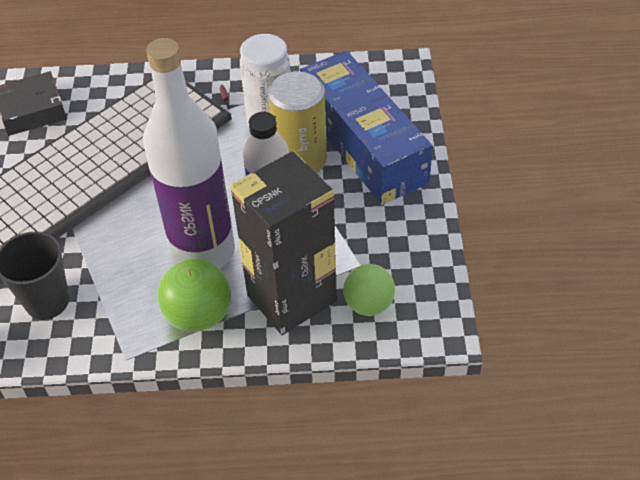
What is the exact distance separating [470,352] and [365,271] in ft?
0.47

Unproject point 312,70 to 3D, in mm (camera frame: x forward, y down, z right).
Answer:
(1225, -215, -9)

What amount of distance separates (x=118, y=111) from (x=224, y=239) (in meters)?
0.29

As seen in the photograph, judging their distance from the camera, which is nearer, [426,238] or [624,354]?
[426,238]

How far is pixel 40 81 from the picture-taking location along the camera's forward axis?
4.222 feet

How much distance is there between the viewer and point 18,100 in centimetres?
126.5

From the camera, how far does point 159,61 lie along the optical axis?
895mm

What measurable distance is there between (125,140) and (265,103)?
18.8 centimetres

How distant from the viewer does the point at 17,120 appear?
1.25 meters

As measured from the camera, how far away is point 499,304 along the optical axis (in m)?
2.10

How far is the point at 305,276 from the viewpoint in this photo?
1006 millimetres

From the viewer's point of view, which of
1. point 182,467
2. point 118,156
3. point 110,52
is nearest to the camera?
point 118,156

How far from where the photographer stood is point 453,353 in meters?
1.04

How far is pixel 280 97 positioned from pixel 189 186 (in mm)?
185

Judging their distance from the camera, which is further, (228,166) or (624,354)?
(624,354)

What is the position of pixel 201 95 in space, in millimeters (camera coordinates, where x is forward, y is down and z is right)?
(1280, -191, -157)

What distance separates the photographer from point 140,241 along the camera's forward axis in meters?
1.15

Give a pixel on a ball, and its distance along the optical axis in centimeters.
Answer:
[369, 289], 103.0 centimeters

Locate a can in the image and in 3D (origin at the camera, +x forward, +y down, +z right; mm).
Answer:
(300, 115), at (1114, -143, -22)
